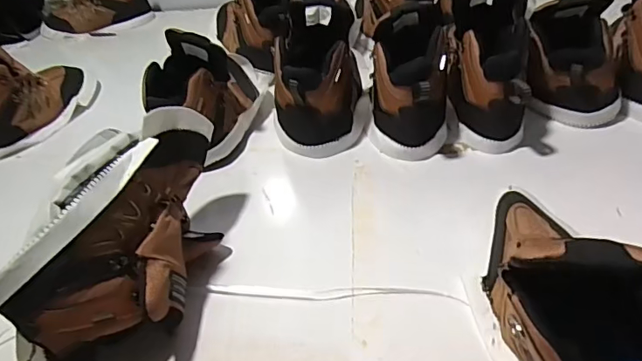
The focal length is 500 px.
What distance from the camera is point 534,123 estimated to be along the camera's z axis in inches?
29.66

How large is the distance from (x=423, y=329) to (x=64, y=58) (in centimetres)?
116.2

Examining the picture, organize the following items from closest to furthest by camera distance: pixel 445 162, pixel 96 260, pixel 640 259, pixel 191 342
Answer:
pixel 640 259
pixel 96 260
pixel 191 342
pixel 445 162

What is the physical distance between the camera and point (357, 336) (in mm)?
497

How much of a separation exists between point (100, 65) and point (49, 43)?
5.97 inches

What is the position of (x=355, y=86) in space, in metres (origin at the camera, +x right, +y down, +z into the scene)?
(0.056, -0.155, 0.830)

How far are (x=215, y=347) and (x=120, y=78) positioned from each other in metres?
0.925

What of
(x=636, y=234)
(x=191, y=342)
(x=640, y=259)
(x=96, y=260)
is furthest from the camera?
(x=636, y=234)

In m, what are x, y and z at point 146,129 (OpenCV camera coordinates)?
(-0.176, -0.051, 0.486)

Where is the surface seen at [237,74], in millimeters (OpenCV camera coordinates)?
(-152, -190, 882)

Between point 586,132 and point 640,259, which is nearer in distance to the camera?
point 640,259

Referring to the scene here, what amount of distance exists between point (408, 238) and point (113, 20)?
98.1 cm

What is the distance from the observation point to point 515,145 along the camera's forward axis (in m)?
0.719

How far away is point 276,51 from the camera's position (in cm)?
72.4

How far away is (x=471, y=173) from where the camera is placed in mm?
686

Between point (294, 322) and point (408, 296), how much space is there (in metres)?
0.121

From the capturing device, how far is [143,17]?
1.231 metres

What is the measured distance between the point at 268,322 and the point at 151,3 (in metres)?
1.033

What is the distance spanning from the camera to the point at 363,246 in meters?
0.592

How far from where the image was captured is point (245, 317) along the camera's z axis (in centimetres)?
51.9

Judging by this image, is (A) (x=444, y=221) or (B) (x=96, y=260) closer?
(B) (x=96, y=260)

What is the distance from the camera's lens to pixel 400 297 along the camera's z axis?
528 millimetres

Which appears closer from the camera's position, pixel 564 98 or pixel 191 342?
pixel 191 342
